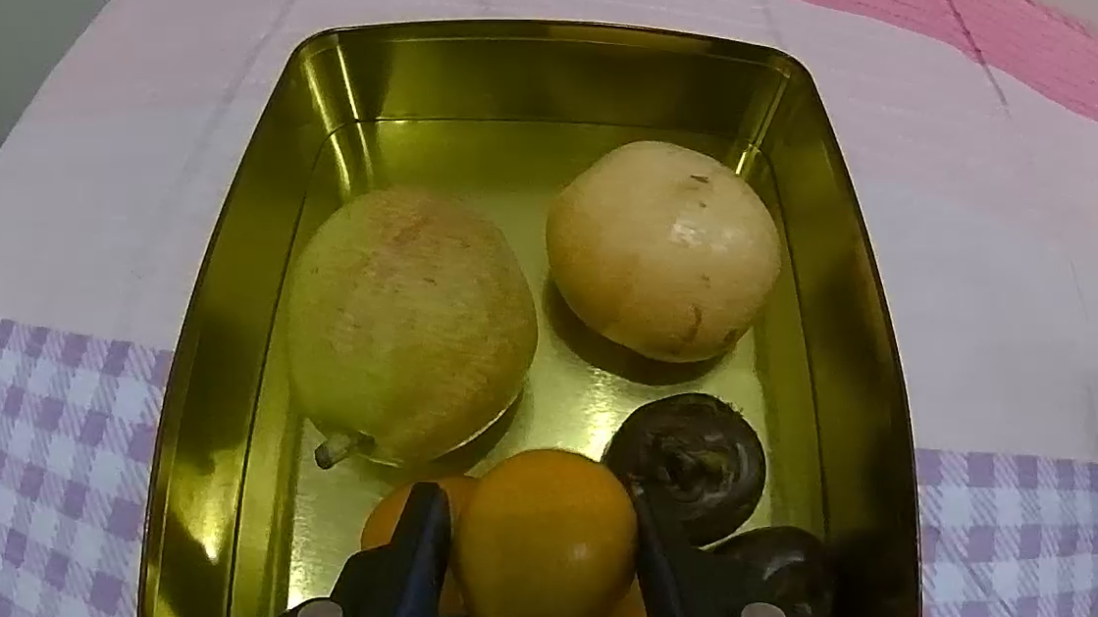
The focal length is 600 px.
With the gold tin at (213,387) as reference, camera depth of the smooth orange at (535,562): closer.
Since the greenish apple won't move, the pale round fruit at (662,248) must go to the left in the image to meet it.
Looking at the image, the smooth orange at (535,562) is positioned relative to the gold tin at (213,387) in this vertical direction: down.
